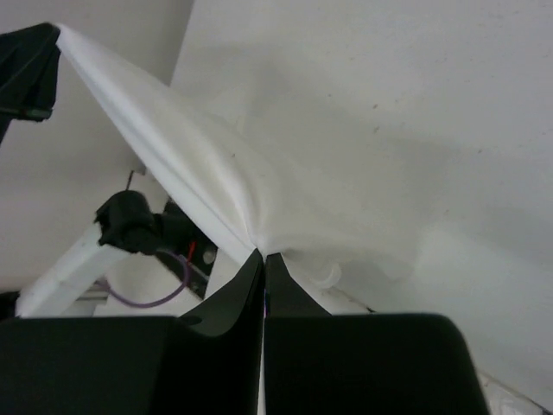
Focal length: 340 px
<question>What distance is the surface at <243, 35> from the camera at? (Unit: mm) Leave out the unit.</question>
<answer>562</answer>
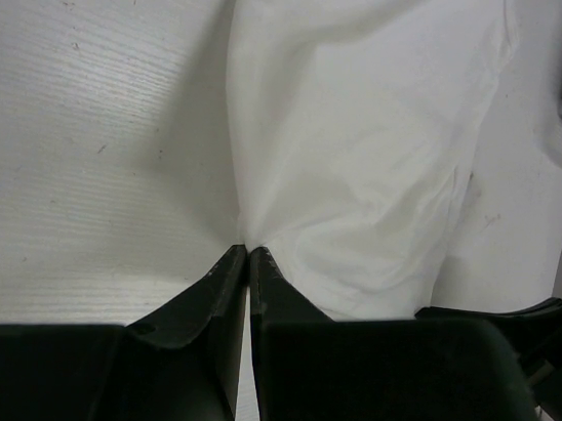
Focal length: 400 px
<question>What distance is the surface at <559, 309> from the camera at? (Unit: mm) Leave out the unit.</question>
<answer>330</answer>
